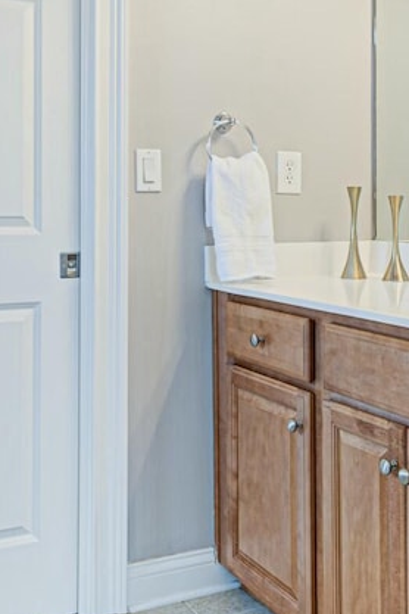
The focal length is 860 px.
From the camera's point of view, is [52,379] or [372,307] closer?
[372,307]

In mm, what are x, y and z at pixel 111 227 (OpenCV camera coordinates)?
(-234, -202, 2151)

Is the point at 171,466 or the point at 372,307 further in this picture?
the point at 171,466

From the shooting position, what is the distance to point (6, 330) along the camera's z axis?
2.14m

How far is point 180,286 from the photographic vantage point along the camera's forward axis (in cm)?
227

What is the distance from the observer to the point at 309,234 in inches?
94.9

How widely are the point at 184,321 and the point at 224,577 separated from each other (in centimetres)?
70

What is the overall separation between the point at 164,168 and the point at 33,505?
901 mm

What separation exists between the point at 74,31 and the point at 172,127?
347 millimetres

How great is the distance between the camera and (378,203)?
249 cm

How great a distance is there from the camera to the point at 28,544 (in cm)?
223

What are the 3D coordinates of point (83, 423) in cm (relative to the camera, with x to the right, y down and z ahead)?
(-30, 29, 222)

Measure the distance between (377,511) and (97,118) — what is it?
1124 millimetres

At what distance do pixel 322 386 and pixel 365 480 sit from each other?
0.22 meters

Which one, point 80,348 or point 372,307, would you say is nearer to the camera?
point 372,307

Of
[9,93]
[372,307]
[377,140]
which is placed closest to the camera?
[372,307]

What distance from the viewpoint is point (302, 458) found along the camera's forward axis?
193 centimetres

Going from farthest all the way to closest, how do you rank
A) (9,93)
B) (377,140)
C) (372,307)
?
(377,140), (9,93), (372,307)

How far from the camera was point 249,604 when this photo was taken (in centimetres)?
233

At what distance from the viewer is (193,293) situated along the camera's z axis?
2288 millimetres

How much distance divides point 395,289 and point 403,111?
57cm

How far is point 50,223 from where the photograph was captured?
84.8 inches

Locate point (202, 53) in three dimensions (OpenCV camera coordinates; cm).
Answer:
(-1, -67, 222)
